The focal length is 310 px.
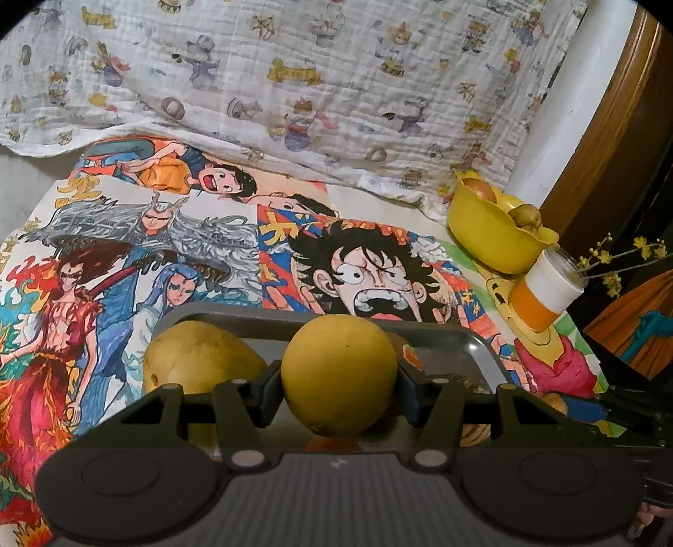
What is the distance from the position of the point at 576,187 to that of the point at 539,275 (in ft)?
0.891

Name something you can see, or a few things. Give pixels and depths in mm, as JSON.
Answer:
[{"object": "patterned cloth", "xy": [295, 84], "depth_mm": 338}, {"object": "round yellow fruit", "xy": [339, 375], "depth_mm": 121}, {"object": "metal tray", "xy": [471, 358], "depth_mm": 290}]

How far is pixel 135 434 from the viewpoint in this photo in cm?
6.1

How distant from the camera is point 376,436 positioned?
19.1 cm

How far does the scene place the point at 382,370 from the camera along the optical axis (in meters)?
0.126

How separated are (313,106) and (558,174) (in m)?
0.493

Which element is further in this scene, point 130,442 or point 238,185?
point 238,185

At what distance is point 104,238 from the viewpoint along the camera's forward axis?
219 millimetres

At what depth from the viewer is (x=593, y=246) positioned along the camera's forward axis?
47.9cm

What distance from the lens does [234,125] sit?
14.09 inches

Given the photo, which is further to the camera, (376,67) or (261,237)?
(376,67)

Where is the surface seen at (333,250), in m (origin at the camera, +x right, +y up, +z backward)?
(-0.006, 0.046, -0.341)

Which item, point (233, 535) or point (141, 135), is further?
point (141, 135)

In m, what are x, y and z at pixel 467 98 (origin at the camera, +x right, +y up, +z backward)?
(0.203, 0.305, -0.392)

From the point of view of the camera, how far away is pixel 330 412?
120 mm

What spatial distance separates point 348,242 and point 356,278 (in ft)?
0.201

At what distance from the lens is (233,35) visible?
0.269 meters

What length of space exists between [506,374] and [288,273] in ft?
0.774
